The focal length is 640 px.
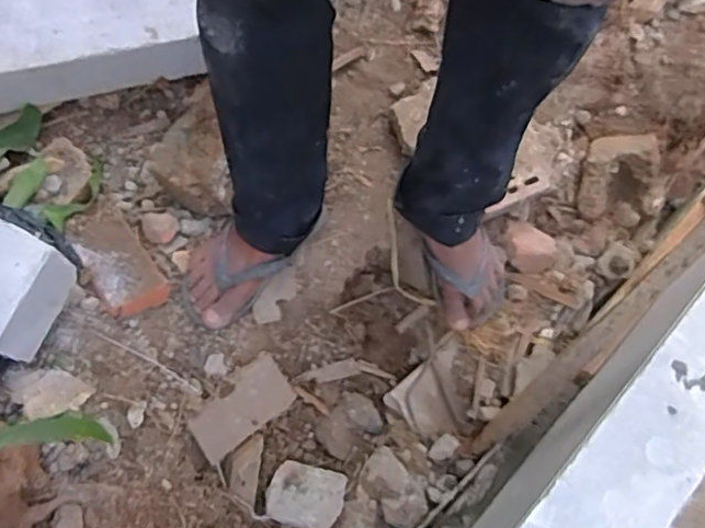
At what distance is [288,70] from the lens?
60.4 centimetres

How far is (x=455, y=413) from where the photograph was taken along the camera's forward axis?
0.899 m

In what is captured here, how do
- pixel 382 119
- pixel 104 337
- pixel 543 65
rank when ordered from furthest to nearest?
pixel 382 119, pixel 104 337, pixel 543 65

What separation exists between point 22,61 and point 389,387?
2.090 ft

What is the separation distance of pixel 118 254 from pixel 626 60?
0.821 meters

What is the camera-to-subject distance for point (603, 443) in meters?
0.641

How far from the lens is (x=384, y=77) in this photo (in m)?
1.026

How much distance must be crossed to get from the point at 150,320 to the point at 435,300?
40.0 centimetres

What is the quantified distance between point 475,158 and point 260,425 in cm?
41.2

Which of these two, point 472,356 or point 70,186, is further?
point 472,356

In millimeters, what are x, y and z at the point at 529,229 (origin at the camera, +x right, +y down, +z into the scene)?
(252, -47, 986)

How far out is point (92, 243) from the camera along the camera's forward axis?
781 mm

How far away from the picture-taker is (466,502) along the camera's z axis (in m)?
0.794

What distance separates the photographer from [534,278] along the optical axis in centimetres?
96.6

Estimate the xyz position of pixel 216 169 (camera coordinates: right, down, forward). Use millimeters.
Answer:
(-181, -122, 837)

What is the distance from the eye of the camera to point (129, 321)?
77.4 cm

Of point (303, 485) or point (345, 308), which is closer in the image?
point (303, 485)

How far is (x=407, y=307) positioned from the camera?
973mm

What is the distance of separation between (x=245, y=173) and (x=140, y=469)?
0.353 meters

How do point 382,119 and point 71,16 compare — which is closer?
point 71,16

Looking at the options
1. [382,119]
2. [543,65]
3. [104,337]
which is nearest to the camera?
[543,65]

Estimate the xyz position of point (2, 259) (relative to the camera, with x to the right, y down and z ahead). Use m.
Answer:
(-0.361, -0.005, 0.627)

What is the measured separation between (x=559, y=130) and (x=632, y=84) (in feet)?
0.449
